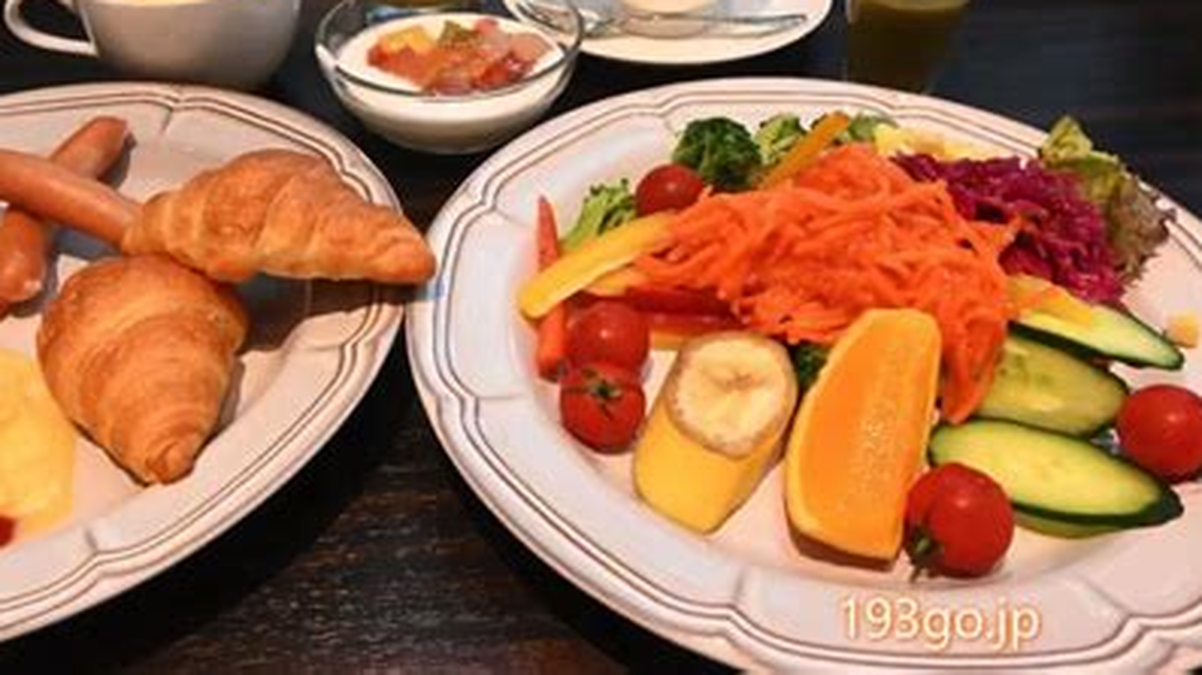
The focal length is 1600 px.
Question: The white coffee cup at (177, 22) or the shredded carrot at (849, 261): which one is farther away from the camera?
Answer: the white coffee cup

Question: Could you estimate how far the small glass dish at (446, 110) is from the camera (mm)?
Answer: 625mm

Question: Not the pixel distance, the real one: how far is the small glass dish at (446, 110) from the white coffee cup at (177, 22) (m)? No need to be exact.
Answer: 0.11m

